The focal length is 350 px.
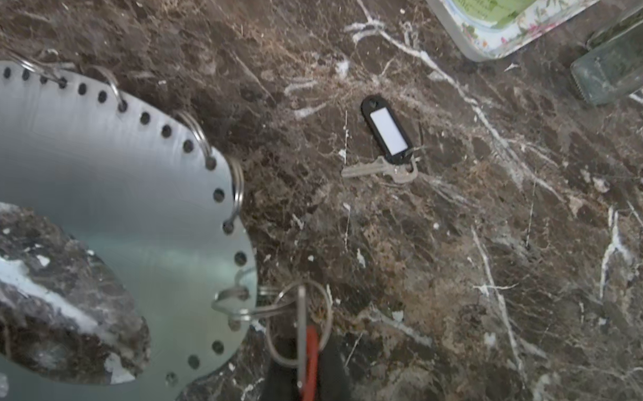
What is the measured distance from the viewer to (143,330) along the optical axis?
168mm

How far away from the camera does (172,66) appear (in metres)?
0.196

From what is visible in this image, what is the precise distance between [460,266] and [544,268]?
0.067 metres

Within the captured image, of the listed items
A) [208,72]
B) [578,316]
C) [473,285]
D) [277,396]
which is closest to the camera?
[277,396]

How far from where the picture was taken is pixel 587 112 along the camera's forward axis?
0.302 m

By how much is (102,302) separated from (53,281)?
0.076 feet

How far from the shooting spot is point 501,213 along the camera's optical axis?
0.817ft

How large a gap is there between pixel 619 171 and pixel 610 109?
2.18 inches

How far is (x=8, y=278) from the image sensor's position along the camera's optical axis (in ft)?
0.507

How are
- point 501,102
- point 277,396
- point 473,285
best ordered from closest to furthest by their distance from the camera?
point 277,396 → point 473,285 → point 501,102

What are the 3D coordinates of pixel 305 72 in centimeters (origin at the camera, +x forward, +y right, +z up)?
(22.3, -1.1, 8.0)

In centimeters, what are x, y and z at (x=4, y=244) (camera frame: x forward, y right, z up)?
(15.6, -14.4, -1.8)

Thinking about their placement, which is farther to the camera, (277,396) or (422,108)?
(422,108)

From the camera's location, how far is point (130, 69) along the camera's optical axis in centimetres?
18.8

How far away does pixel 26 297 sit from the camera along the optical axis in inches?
6.12

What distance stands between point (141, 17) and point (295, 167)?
0.125 meters

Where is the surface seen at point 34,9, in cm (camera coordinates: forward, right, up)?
(17.8, -15.9, 9.9)

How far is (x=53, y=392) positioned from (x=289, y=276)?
10.9cm

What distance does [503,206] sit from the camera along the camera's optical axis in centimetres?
25.1

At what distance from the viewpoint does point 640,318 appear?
0.268 m

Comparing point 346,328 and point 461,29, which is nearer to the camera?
point 346,328

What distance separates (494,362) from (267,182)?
166 mm

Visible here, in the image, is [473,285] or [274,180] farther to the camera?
[473,285]
